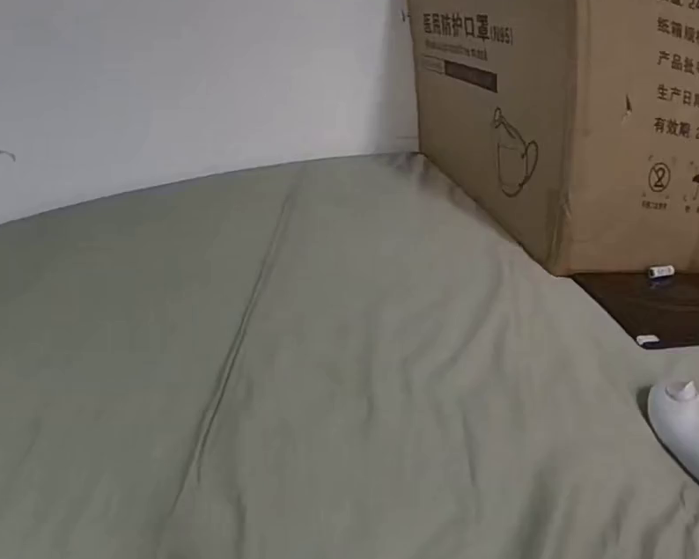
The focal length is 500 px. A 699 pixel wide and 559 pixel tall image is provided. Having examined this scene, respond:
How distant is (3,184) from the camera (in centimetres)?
97.4

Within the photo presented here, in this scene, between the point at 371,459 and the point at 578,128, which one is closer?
the point at 371,459

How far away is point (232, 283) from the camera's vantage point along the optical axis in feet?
2.044

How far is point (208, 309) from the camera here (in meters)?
0.569

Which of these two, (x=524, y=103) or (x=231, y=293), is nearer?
(x=231, y=293)

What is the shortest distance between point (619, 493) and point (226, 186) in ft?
2.848

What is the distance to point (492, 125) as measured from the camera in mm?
779

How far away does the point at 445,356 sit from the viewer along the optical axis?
48.9 cm

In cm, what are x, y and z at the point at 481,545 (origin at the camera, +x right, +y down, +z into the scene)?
(10.1, 17.0, 30.7)

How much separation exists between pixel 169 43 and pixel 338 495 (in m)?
0.962

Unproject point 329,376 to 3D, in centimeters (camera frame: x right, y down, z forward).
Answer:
(-1.7, 8.8, 45.8)

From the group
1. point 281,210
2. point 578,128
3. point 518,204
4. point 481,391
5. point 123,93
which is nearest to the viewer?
point 481,391

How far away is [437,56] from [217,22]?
43.5cm

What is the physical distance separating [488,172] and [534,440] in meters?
0.527

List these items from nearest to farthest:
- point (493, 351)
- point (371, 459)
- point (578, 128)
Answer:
point (371, 459)
point (493, 351)
point (578, 128)

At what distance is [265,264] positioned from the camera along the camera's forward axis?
66.6 cm

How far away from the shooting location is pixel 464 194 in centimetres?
90.3

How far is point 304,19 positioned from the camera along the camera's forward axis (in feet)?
3.275

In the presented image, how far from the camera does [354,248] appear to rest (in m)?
0.697

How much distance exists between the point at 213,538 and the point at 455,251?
0.504 meters

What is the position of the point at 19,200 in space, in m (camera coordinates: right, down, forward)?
(-0.747, -0.229, 1.004)

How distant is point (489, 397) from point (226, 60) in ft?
2.863

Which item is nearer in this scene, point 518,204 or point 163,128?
point 518,204
